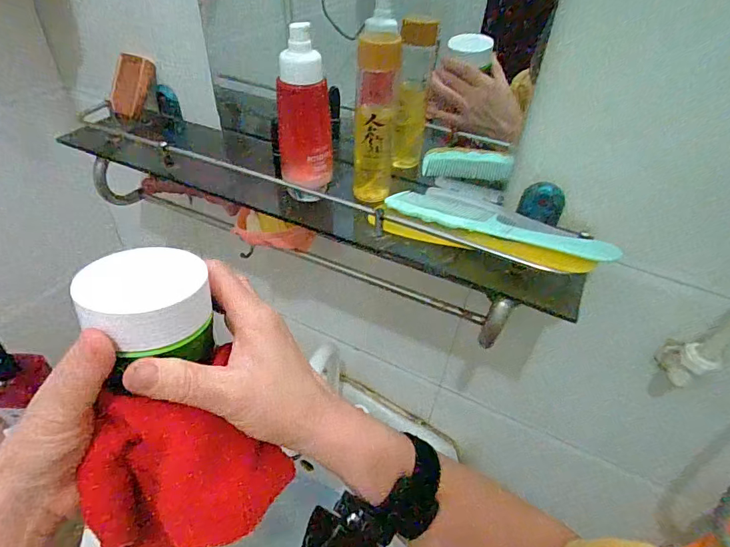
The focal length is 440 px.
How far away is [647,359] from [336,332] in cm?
42.5

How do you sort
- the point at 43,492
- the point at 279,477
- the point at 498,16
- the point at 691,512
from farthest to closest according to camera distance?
the point at 498,16, the point at 691,512, the point at 279,477, the point at 43,492

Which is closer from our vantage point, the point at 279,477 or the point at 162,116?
the point at 279,477

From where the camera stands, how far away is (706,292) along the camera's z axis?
1.335ft

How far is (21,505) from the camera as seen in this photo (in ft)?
0.761

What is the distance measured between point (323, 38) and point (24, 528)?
0.542 metres

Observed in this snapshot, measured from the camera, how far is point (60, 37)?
61.3cm

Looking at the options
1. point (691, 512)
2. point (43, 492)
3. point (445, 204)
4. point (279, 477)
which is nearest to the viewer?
point (43, 492)

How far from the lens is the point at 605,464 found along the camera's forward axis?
0.602 m

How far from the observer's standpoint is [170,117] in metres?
0.594

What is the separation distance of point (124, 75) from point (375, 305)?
45.0 cm

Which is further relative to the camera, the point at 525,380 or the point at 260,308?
the point at 525,380

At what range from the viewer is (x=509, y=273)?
374 mm

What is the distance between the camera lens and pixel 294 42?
36.4cm

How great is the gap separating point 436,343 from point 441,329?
31mm

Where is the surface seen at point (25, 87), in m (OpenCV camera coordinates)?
(-0.478, -0.262, 0.622)

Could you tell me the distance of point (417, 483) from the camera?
0.991 ft

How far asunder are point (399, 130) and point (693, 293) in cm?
33.5

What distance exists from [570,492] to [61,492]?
2.117 ft

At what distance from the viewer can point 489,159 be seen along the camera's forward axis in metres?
0.457

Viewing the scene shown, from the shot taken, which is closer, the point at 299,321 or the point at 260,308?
the point at 260,308

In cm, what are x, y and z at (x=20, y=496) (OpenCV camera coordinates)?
(-18.0, 11.6, 23.0)

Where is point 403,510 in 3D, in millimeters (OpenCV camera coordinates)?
(26, 161, 299)
